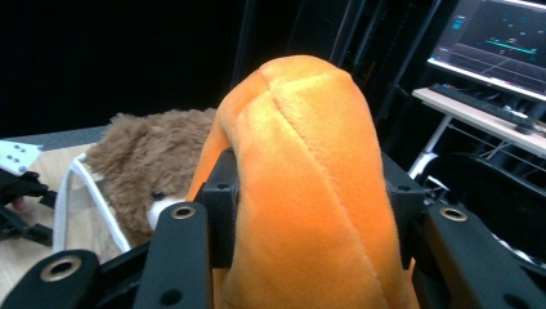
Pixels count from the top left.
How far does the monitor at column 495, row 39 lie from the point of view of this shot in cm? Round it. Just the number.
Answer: 129
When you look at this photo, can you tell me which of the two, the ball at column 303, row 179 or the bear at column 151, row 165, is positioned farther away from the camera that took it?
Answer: bear
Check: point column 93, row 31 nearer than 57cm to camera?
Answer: No
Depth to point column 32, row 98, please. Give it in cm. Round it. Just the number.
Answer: 116
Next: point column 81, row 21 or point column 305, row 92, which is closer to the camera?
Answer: point column 305, row 92
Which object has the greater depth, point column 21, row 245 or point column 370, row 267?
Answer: point column 21, row 245
